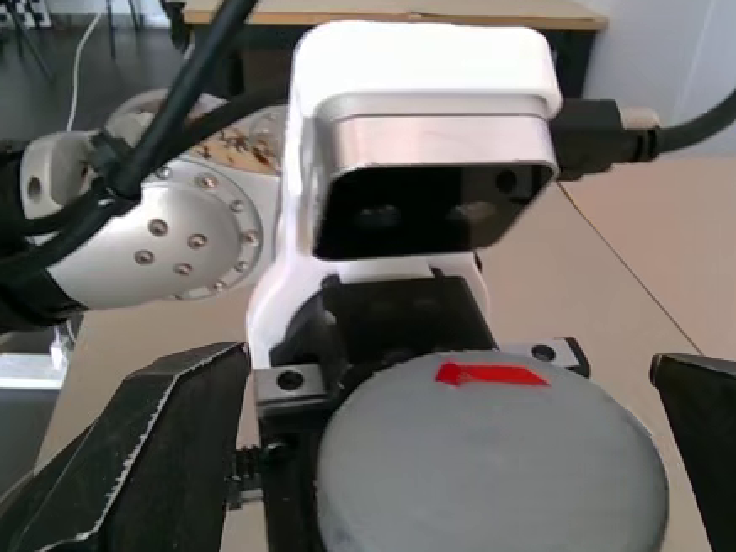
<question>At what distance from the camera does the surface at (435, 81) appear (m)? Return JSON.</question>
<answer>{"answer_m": 0.103}</answer>
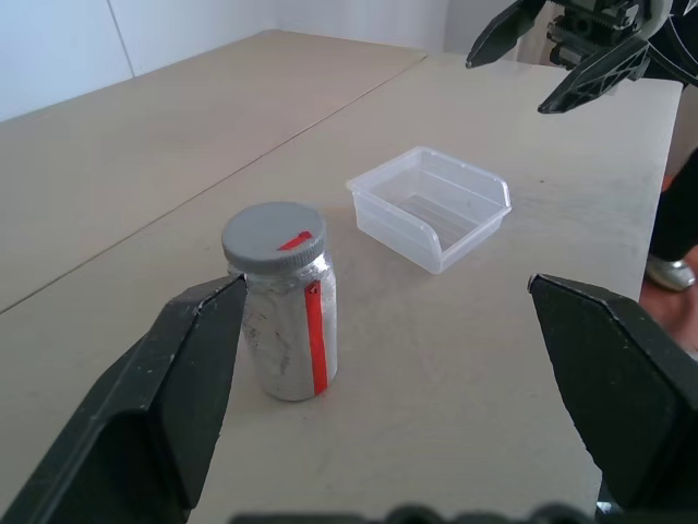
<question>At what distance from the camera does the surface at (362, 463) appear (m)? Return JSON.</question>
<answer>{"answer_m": 0.220}</answer>
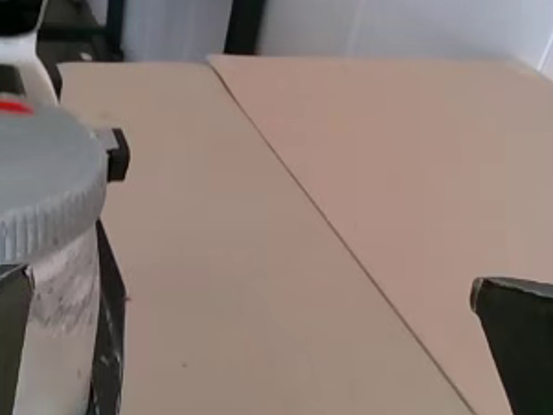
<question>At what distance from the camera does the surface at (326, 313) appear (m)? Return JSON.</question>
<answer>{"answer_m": 0.423}</answer>
